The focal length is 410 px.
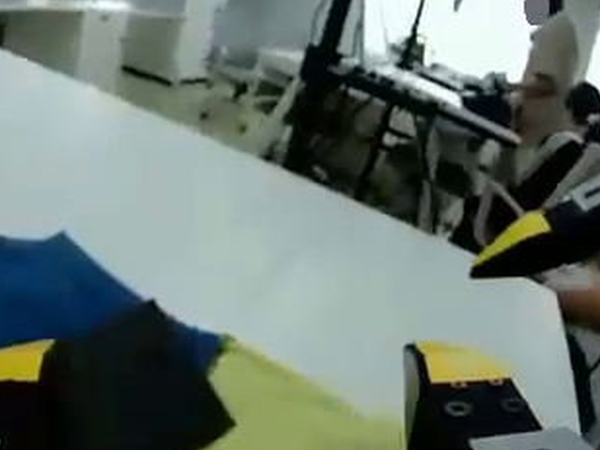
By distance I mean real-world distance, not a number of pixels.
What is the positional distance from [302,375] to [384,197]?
1977 millimetres

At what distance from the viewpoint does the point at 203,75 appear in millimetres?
3785

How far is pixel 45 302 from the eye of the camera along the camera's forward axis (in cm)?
21.2

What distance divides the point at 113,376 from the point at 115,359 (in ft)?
0.039

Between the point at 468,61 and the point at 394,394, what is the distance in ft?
13.371

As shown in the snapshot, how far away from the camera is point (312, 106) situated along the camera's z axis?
69.4 cm

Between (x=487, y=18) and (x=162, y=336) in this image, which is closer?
(x=162, y=336)

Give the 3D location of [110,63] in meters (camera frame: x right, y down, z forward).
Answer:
(-1.380, -1.182, 2.641)

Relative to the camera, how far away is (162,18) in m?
3.034

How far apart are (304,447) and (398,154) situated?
217.7cm

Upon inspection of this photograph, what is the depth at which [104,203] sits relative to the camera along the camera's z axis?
0.334 metres

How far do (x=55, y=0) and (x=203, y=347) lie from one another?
10.668 ft

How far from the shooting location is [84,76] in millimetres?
2453

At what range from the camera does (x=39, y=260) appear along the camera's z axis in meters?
0.240

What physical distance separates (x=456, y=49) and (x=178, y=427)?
4.167 metres

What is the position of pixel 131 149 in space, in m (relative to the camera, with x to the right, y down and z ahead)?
(-0.193, -0.086, 0.442)

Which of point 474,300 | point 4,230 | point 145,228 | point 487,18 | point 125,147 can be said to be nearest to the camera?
point 4,230

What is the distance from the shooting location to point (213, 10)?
363.5cm

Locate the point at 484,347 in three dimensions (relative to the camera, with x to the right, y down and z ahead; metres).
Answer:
(0.155, 0.104, 0.311)

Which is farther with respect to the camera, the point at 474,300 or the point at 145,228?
the point at 474,300

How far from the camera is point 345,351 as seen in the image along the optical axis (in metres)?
0.271

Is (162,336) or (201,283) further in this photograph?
(201,283)

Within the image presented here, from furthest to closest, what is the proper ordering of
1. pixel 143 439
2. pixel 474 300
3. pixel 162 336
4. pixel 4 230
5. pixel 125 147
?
pixel 125 147, pixel 474 300, pixel 4 230, pixel 162 336, pixel 143 439
